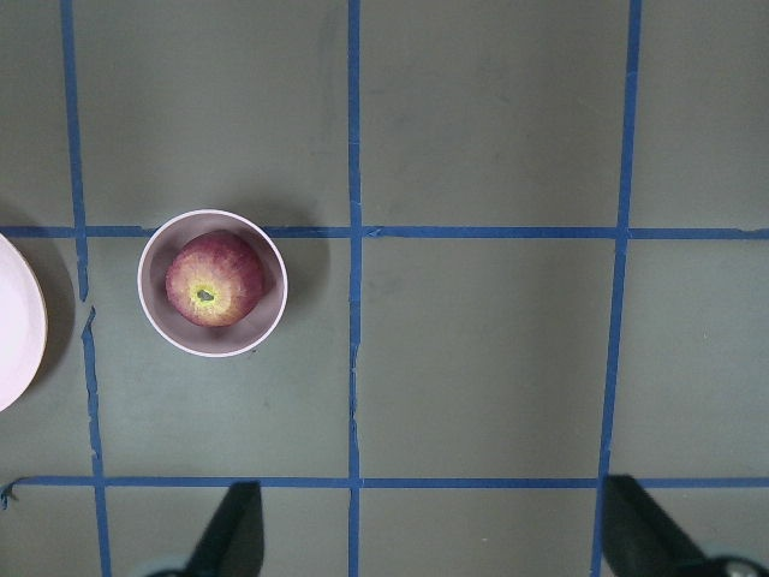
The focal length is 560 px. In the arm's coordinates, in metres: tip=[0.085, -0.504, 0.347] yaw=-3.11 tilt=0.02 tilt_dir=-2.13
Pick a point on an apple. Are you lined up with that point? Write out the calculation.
Apple: at (214, 277)
Where the gripper would land: (400, 318)
Gap right in the image: about -0.149 m
Gap up in the image: about 0.046 m
Image right, in the arm's axes = (cos(yaw), sin(yaw)) = (cos(-3.11), sin(-3.11)) = (-1.000, -0.032)
Image up, in the arm's axes = (-sin(yaw), cos(yaw)) = (0.032, -1.000)
Move = gap right * image right + gap up * image up = -0.149 * (-1.000, -0.032) + 0.046 * (0.032, -1.000) = (0.150, -0.041) m
Target = tip + move = (0.085, -0.504) + (0.150, -0.041) = (0.235, -0.545) m
Distance to move = sqrt(0.150^2 + (-0.041)^2) = 0.156 m
Lined up (within 0.02 m)? 0.156 >= 0.02, so no
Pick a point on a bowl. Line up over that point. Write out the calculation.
Bowl: at (207, 341)
Where the gripper would land: (400, 318)
Gap right in the image: about -0.165 m
Gap up in the image: about -0.011 m
Image right, in the arm's axes = (cos(yaw), sin(yaw)) = (cos(-3.11), sin(-3.11)) = (-1.000, -0.032)
Image up, in the arm's axes = (-sin(yaw), cos(yaw)) = (0.032, -1.000)
Move = gap right * image right + gap up * image up = -0.165 * (-1.000, -0.032) + (-0.011) * (0.032, -1.000) = (0.165, 0.016) m
Target = tip + move = (0.085, -0.504) + (0.165, 0.016) = (0.250, -0.488) m
Distance to move = sqrt(0.165^2 + 0.016^2) = 0.166 m
Already lined up (within 0.02 m)? 0.166 >= 0.02, so no
